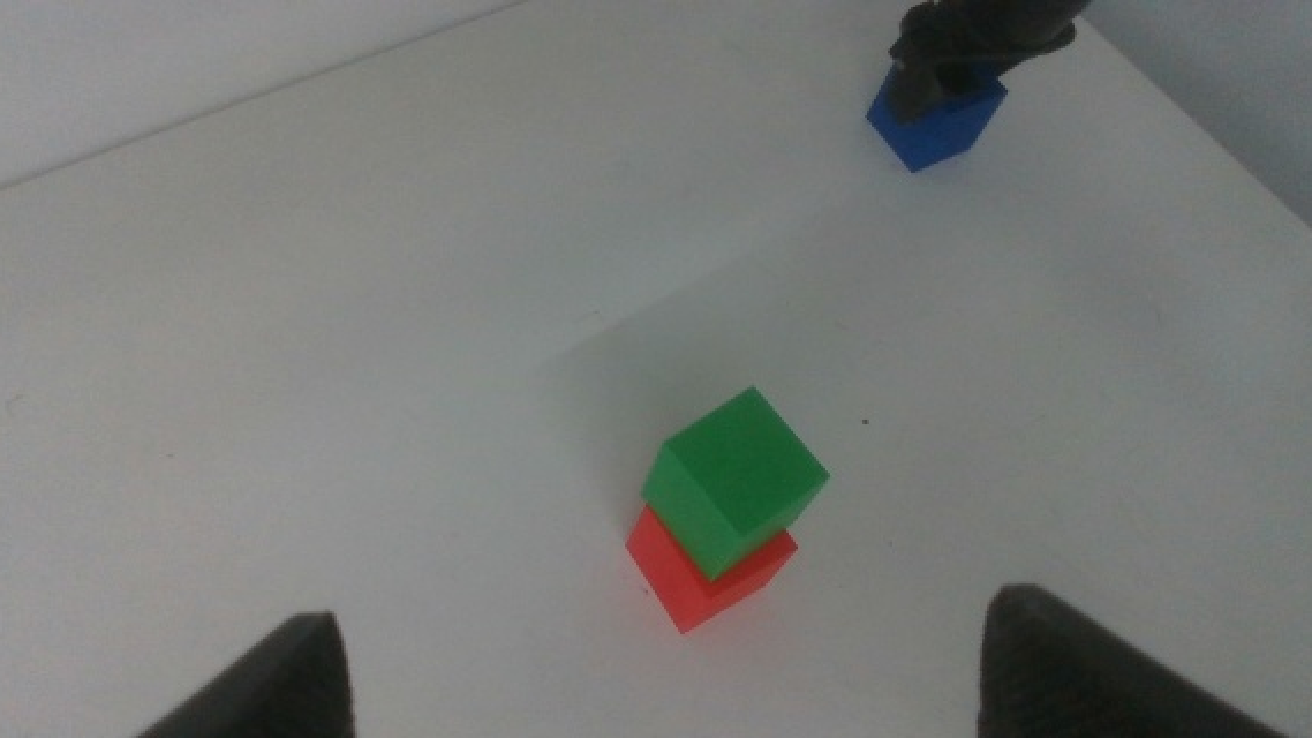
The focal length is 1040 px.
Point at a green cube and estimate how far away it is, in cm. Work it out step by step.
Pixel: (739, 476)
Edges: (670, 528), (792, 433)
Apparent span = √((792 - 670)² + (528 - 433)²) = 155 px
Real span ≈ 6.4 cm
Distance = focal length × real span / apparent span = 1040 × 6.4 / 155 = 42.9 cm
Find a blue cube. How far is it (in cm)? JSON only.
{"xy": [939, 137], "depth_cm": 63.4}
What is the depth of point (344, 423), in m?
0.522
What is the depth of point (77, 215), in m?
0.563
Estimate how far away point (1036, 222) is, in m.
0.654
